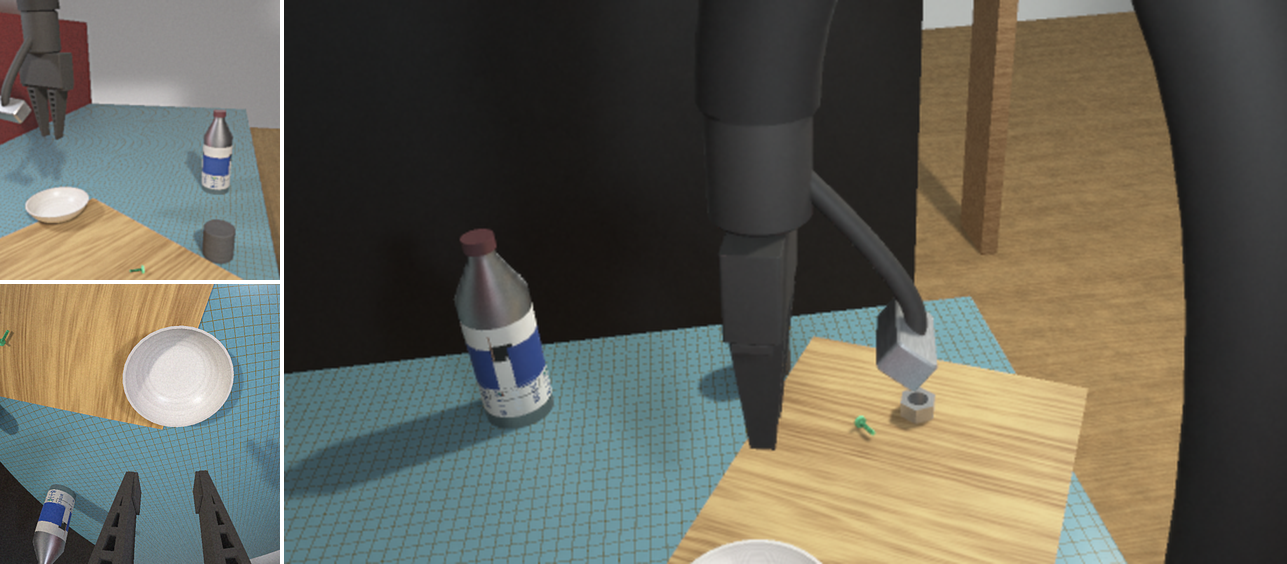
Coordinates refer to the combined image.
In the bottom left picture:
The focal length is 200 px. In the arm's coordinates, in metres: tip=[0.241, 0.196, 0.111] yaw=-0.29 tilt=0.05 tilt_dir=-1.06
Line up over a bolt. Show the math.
Bolt: at (2, 340)
Spot straight below the gripper: (159, 360)
Gap right in the image ≈ -0.220 m
Gap up in the image ≈ 0.059 m
Image right, in the arm's axes = (cos(yaw), sin(yaw)) = (cos(-0.29), sin(-0.29)) = (0.958, -0.286)
Image up, in the arm's axes = (-sin(yaw), cos(yaw)) = (0.286, 0.958)
Move = gap right * image right + gap up * image up = -0.220 * (0.958, -0.286) + 0.059 * (0.286, 0.958) = (-0.194, 0.119) m
Target = tip + move = (0.241, 0.196) + (-0.194, 0.119) = (0.047, 0.315) m
Length of the move = sqrt((-0.194)^2 + 0.119^2) = 0.228 m
Lined up to begin with (within 0.02 m)? 0.228 >= 0.02, so no
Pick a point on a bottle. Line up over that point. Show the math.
Bottle: at (53, 524)
Spot straight below the gripper: (159, 360)
Gap right in the image ≈ -0.225 m
Gap up in the image ≈ -0.267 m
Image right, in the arm's axes = (cos(yaw), sin(yaw)) = (cos(-0.29), sin(-0.29)) = (0.958, -0.286)
Image up, in the arm's axes = (-sin(yaw), cos(yaw)) = (0.286, 0.958)
Move = gap right * image right + gap up * image up = -0.225 * (0.958, -0.286) + (-0.267) * (0.286, 0.958) = (-0.292, -0.191) m
Target = tip + move = (0.241, 0.196) + (-0.292, -0.191) = (-0.051, 0.005) m
Length of the move = sqrt((-0.292)^2 + (-0.191)^2) = 0.349 m
Lined up to begin with (within 0.02 m)? 0.349 >= 0.02, so no
